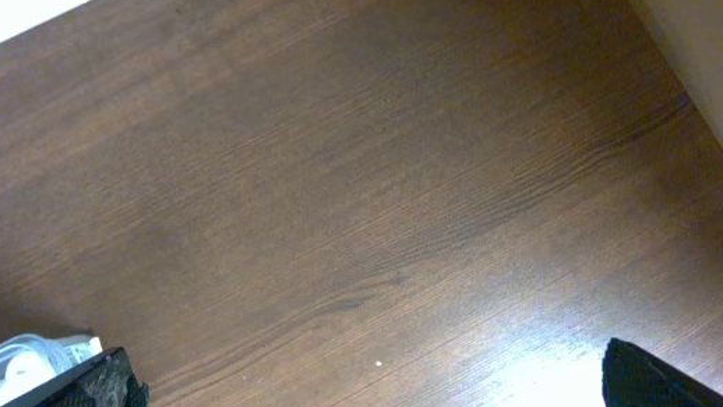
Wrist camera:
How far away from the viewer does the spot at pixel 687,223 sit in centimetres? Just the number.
48.2
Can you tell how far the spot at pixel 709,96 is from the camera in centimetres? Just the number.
49.1
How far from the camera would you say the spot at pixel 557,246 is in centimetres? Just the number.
47.1
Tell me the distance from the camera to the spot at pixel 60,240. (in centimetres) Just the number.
44.4
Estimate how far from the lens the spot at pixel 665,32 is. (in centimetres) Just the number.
50.5
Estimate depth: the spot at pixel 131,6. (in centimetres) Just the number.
48.4
